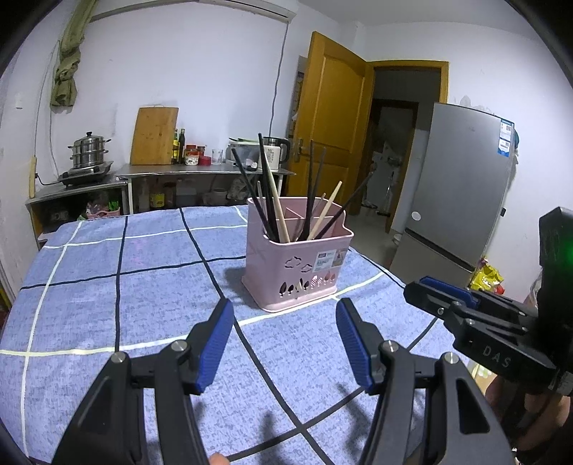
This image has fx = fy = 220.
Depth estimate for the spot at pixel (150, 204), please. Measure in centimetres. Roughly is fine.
Around 134 cm.

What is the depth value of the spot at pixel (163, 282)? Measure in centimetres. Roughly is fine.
About 31 cm from the camera.

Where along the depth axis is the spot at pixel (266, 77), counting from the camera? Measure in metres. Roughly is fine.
It's 1.45 m away.

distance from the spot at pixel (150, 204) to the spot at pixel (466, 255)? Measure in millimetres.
Close to 1950 mm.

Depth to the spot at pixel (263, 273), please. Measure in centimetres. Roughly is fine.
Depth: 29 cm.

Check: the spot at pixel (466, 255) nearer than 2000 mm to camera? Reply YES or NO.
YES

